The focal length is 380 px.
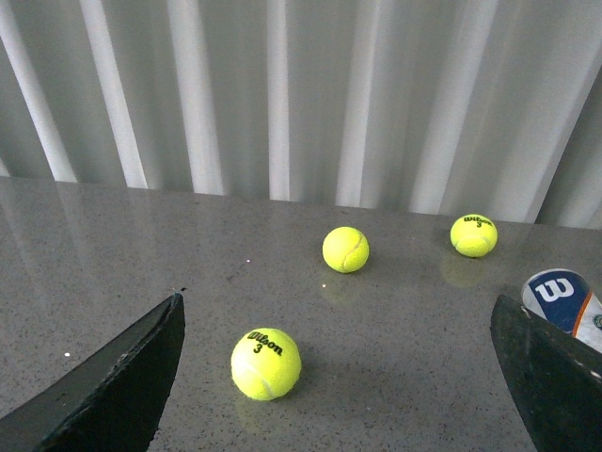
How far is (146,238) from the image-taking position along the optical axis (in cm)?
61.6

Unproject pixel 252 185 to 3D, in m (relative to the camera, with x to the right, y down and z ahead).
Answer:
(-0.096, -0.092, 0.759)

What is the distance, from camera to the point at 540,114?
2.004 feet

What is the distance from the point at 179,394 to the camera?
14.81 inches

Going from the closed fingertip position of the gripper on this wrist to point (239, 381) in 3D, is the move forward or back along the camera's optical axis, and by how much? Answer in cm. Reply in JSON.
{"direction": "forward", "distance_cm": 25.3}

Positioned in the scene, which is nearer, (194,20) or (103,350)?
(103,350)

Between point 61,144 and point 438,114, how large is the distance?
2.389ft

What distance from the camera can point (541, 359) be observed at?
8.1 cm

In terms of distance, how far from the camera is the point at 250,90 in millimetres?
654

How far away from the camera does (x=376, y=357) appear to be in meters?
0.42

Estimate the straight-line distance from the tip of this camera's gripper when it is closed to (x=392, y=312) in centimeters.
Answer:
41.0

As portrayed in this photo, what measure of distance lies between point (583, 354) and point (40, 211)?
810 millimetres

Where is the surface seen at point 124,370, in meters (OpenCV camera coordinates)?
(-0.033, 0.026, 0.071)

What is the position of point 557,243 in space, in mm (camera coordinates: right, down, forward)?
(448, 20, 650)

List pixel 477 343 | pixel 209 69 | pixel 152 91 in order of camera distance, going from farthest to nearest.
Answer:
pixel 152 91, pixel 209 69, pixel 477 343

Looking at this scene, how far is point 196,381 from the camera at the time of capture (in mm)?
389

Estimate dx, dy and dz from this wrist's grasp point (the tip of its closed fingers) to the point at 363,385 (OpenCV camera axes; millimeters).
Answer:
(57, 140, 290)

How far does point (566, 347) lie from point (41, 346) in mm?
502

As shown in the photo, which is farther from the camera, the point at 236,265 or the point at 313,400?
the point at 236,265

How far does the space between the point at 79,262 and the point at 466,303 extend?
559 mm

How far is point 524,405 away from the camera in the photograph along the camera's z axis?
8.7cm

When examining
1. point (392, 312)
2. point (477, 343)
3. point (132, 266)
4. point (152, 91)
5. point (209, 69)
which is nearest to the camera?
point (477, 343)

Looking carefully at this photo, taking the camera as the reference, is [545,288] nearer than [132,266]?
Yes

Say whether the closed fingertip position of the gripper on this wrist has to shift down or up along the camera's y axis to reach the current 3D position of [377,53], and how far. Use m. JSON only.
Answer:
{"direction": "up", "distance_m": 0.298}

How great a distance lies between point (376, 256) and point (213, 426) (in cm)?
34.9

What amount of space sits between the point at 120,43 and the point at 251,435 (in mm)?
629

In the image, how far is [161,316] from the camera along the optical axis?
0.284ft
